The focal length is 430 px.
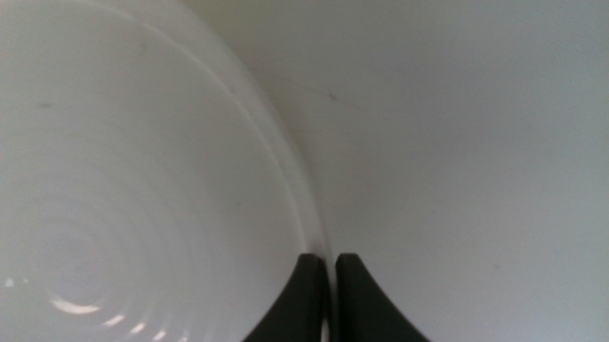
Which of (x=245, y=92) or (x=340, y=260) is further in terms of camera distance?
(x=245, y=92)

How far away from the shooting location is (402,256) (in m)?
0.141

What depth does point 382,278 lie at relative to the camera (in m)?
0.144

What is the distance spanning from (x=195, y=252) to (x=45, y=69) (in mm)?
72

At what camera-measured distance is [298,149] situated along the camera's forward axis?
138mm

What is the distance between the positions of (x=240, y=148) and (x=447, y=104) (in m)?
0.064

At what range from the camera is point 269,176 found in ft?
0.440

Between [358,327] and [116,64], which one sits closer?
[358,327]

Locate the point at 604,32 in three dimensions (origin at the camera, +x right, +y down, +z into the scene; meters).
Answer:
(0.085, -0.039, 0.119)

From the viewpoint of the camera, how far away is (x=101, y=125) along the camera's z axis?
0.435ft

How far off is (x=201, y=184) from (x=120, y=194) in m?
0.027

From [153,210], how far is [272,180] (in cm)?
3.9

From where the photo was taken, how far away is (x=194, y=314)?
0.144 meters

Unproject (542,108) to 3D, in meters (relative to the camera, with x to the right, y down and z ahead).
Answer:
(0.071, -0.019, 0.126)

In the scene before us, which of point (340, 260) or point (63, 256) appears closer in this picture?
point (340, 260)

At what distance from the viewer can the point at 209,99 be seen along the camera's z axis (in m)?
0.129

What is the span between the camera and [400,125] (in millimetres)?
132

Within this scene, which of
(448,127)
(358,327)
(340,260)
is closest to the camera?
(358,327)

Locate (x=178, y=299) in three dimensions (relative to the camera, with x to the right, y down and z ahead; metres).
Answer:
(-0.040, 0.042, 0.143)

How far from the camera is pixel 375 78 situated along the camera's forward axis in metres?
0.130

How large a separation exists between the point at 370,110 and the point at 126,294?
0.330 ft

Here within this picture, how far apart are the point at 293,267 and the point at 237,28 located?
3.03 inches

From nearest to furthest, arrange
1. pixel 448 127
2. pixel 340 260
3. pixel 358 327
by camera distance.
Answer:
pixel 358 327 < pixel 340 260 < pixel 448 127
